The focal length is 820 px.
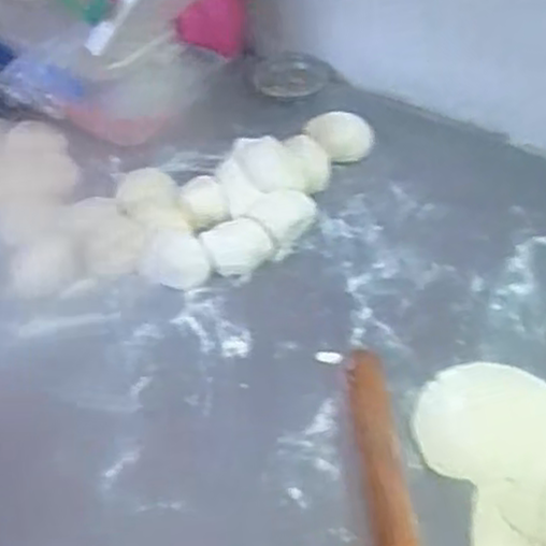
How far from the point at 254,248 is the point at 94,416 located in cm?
21.1

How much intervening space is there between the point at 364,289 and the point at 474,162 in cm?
20.8

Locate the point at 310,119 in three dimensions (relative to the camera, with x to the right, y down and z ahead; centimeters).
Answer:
(4.0, -16.4, 87.2)

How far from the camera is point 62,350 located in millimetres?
732

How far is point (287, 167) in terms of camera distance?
2.702 ft

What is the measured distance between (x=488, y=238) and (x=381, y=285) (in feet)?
0.382

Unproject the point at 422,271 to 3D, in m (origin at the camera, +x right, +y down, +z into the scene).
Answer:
(0.139, -0.002, 0.753)

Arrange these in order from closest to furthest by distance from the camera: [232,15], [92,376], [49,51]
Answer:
[92,376] < [49,51] < [232,15]

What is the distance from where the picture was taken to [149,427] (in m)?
0.674

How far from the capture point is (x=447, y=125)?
88.1 centimetres

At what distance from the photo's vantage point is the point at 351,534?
1.968 feet

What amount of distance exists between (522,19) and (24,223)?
53.1 centimetres

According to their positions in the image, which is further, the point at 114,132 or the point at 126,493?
the point at 114,132

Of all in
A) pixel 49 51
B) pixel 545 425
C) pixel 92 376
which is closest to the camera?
pixel 545 425

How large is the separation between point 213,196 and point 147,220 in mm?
67

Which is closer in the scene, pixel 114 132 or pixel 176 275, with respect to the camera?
pixel 176 275

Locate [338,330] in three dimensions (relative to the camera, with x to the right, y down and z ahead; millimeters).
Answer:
(57, 50, 721)

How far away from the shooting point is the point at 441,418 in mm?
644

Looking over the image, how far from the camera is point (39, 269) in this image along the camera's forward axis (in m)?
0.791

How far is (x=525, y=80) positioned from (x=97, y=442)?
1.774 ft

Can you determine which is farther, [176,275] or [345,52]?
[345,52]

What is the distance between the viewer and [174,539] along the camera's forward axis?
1.991 ft

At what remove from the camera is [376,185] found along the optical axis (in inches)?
32.88
